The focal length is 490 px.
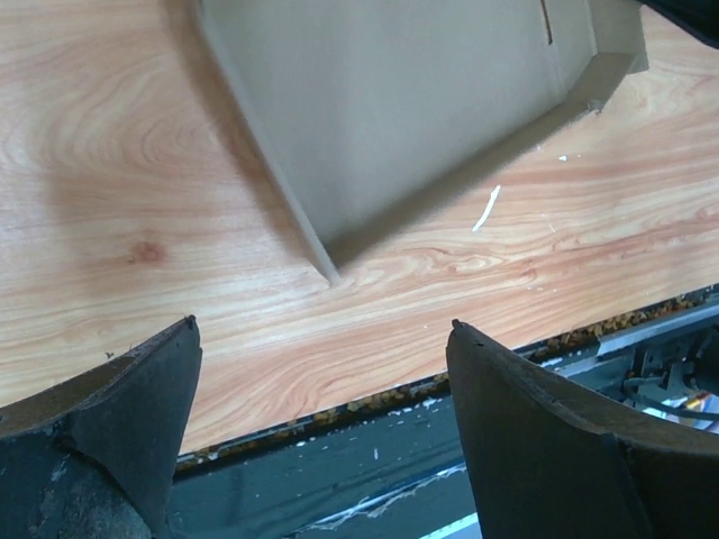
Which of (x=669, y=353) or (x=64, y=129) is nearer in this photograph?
(x=64, y=129)

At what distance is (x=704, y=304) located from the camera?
49.1 centimetres

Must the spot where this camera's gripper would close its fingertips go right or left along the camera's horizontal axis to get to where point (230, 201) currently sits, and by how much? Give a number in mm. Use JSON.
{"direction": "left", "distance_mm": 52}

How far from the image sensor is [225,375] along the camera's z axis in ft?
0.852

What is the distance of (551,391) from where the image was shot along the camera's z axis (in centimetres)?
9.5

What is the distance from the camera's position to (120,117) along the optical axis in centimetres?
20.4

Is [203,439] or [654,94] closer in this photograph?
[203,439]

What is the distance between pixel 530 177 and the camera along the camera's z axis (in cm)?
33.2

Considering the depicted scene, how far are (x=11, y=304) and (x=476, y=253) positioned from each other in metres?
0.262

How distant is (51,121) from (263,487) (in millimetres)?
228

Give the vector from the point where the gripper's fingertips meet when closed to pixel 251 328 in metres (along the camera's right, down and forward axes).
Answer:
(-0.048, 0.013, 0.111)

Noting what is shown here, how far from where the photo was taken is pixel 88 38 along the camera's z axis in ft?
0.625

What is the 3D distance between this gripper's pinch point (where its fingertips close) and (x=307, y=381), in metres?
0.147

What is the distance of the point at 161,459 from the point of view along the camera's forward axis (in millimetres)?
110

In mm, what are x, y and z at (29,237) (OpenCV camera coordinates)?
(-141, -14, 198)

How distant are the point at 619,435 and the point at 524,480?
0.027 m

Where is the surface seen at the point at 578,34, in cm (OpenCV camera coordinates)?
(13.6, -14.7, 31.1)

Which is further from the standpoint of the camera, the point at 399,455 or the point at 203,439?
the point at 399,455

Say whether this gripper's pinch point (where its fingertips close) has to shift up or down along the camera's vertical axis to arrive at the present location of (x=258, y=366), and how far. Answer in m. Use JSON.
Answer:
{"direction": "down", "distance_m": 0.035}

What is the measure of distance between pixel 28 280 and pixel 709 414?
1.955ft

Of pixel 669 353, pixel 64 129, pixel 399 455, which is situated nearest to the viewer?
pixel 64 129

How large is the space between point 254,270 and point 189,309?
0.127 ft

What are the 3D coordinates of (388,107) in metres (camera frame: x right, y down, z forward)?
(0.015, -0.087, 0.262)

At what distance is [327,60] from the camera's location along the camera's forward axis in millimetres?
242

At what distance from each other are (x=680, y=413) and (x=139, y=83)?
539 mm

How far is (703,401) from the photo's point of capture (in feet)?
1.701

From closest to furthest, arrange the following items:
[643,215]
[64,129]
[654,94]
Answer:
[64,129] → [654,94] → [643,215]
